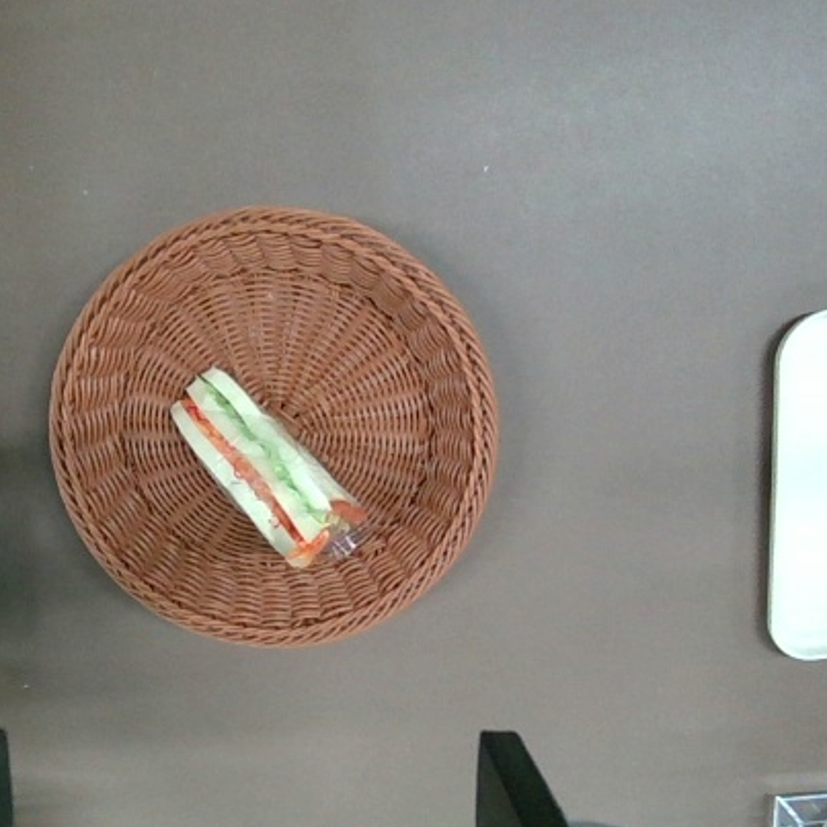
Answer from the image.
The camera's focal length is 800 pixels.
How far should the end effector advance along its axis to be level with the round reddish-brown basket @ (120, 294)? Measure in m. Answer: 0.363m
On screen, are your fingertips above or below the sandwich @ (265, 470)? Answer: below
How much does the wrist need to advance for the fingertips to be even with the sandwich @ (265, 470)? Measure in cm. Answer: 33.3cm
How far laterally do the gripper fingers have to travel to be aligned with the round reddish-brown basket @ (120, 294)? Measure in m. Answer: left by 0.105m
